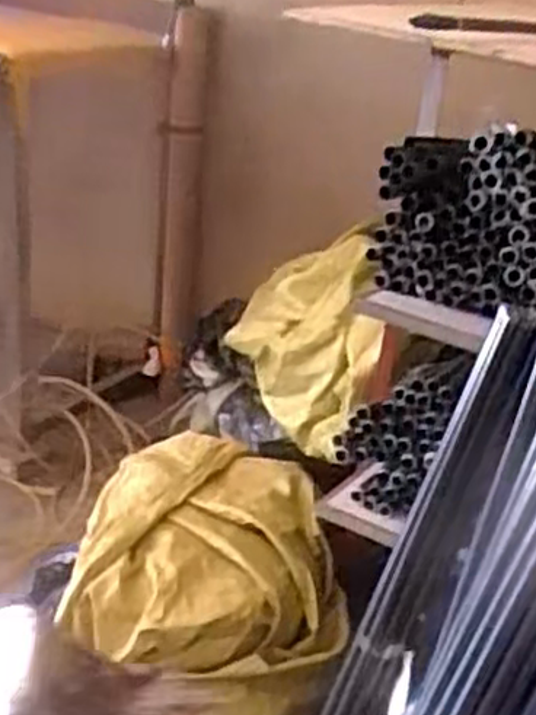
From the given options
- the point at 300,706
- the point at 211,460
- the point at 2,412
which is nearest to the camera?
the point at 300,706

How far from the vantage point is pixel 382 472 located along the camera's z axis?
139.7cm

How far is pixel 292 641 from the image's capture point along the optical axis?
1.513m

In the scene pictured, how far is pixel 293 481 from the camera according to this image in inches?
65.51

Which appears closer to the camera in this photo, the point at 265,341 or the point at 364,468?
the point at 364,468

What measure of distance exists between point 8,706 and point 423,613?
111.9 centimetres

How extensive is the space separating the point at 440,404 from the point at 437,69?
0.468 meters

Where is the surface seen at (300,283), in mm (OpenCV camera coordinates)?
(64, -142, 1883)

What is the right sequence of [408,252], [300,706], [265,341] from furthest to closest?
1. [265,341]
2. [300,706]
3. [408,252]

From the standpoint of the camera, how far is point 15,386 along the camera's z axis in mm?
2370

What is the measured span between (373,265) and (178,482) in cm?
52.4

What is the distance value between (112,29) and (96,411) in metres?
0.909

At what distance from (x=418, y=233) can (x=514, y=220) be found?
0.494ft

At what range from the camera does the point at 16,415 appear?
2.344 metres

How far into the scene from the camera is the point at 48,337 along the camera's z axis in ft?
8.396

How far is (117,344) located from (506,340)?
1.471 meters

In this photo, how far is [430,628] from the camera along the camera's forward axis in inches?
48.53

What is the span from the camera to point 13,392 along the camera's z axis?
2.367 metres

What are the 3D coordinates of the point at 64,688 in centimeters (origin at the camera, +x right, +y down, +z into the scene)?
(-4.3, 7.0, 19.8)

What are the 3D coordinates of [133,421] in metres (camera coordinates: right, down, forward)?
(-0.349, 0.169, 2.496)

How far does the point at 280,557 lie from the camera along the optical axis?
1.521 m

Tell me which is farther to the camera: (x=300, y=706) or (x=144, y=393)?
(x=144, y=393)

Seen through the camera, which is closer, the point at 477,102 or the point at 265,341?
the point at 477,102
